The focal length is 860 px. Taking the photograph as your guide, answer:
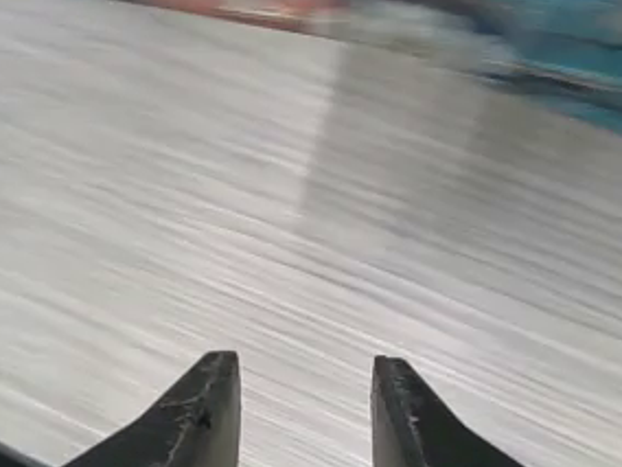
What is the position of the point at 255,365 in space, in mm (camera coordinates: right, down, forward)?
(-13, 32, 204)

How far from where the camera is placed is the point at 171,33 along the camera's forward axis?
16.3 centimetres

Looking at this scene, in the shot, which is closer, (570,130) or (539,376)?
(570,130)

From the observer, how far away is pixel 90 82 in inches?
6.96

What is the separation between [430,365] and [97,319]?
0.290 feet

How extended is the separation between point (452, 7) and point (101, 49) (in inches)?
3.04

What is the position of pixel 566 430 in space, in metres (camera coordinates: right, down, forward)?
(0.053, 0.041, 0.177)

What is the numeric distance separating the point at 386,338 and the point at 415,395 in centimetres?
6.4

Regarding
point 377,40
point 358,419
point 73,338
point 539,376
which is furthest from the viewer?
point 73,338

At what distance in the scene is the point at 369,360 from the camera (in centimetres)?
18.9

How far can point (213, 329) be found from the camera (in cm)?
20.4

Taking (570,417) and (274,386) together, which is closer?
(570,417)

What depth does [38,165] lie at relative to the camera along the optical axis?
0.645ft

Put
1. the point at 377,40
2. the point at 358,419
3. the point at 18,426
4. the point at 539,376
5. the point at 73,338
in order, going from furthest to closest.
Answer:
1. the point at 18,426
2. the point at 73,338
3. the point at 358,419
4. the point at 539,376
5. the point at 377,40

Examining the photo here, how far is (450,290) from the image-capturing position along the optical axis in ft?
0.56

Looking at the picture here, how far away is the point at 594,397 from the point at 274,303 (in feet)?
0.23

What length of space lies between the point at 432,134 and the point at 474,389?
60mm

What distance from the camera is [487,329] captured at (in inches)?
6.75

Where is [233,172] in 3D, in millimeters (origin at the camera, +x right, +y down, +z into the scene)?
(-16, -12, 175)

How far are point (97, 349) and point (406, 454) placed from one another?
14.7 centimetres

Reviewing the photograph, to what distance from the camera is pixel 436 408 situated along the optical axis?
0.11 m

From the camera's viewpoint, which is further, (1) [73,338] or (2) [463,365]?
(1) [73,338]

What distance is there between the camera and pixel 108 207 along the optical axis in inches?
7.67
